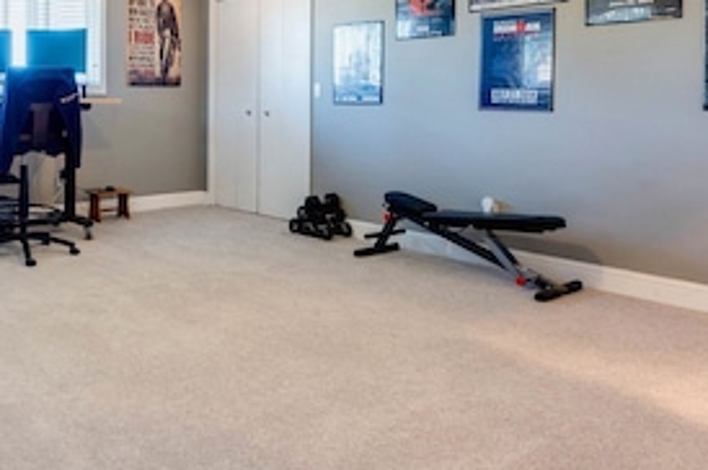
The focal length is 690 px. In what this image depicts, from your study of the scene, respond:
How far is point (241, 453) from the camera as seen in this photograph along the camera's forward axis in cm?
225

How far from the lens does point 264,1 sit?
20.4 feet

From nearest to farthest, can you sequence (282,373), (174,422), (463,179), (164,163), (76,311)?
(174,422) → (282,373) → (76,311) → (463,179) → (164,163)

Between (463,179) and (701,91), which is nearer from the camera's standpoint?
(701,91)

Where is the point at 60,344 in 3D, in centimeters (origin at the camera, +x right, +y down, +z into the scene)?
(-131, 49, 296)

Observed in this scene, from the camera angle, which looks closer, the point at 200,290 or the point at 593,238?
the point at 200,290

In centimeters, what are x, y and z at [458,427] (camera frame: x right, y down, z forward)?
(30, 61, 260)

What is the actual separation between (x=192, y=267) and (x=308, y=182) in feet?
6.27

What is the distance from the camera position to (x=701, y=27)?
410 centimetres

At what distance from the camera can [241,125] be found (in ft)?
21.7

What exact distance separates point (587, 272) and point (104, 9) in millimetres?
4399

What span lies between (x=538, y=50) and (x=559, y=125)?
492 mm

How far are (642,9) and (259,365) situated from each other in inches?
118

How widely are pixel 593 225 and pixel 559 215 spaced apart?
20 cm

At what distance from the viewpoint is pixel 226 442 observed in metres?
2.30

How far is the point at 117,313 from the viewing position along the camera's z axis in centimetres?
343

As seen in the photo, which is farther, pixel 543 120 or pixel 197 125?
pixel 197 125

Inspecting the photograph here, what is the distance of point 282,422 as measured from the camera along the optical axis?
2.49 m

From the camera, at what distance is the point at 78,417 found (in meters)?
2.34

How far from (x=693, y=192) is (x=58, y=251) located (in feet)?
12.7

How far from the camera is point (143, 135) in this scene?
6364mm

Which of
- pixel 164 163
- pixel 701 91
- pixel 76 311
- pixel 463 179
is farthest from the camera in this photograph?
pixel 164 163

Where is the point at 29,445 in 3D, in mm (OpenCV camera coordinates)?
(-1027, 662, 2124)
